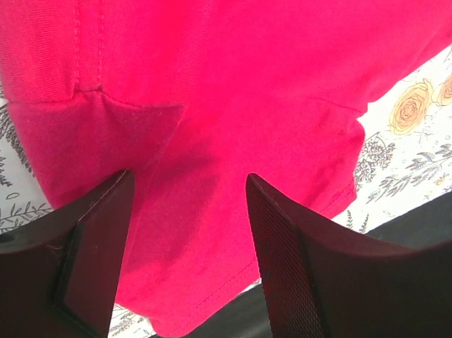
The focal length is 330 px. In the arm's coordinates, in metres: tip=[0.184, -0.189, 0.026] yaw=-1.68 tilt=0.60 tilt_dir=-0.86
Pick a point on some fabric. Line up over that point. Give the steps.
Fabric: pixel (199, 62)
Going straight down, the gripper lands at: (175, 166)
Gap right in the image: about 0.010 m
Gap up in the image: about 0.049 m
Image right, in the arm's axes = (cos(yaw), sin(yaw)) = (cos(-1.68), sin(-1.68)) = (-0.109, -0.994)
Image up, in the arm's axes = (-sin(yaw), cos(yaw)) = (0.994, -0.109)
Move = gap right * image right + gap up * image up = 0.010 * (-0.109, -0.994) + 0.049 * (0.994, -0.109) = (0.048, -0.015) m
New position = tip + move = (0.184, -0.189) + (0.048, -0.015) = (0.232, -0.204) m
Distance to move = sqrt(0.048^2 + (-0.015)^2) = 0.050 m
Already lined up (within 0.02 m)? 0.050 >= 0.02, so no
